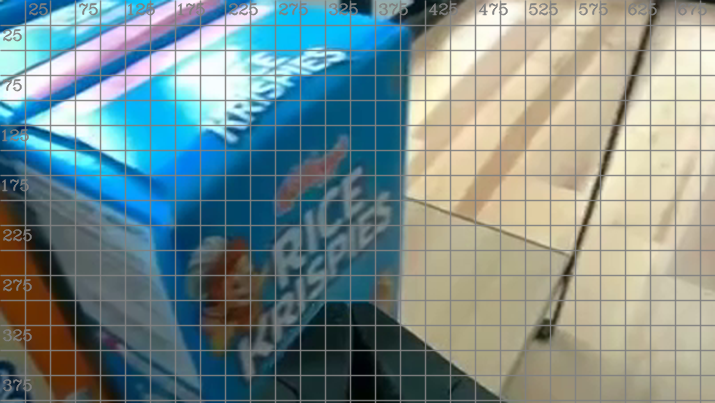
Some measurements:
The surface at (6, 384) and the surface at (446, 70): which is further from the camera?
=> The surface at (446, 70)
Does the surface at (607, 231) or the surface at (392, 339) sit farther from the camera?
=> The surface at (607, 231)
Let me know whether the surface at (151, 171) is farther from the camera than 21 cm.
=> No
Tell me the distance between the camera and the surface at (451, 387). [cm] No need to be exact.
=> 7 cm
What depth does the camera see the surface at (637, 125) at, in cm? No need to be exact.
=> 41 cm
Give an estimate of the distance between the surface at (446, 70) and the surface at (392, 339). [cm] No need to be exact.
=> 41 cm
